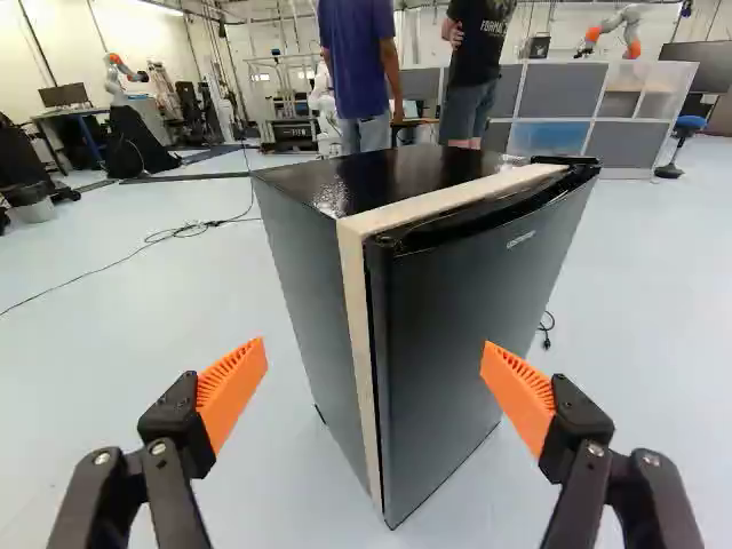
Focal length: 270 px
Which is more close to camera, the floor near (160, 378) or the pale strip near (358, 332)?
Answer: The pale strip.
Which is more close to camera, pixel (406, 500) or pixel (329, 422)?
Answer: Pixel (406, 500).
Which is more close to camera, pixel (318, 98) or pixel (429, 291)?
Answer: Pixel (429, 291).
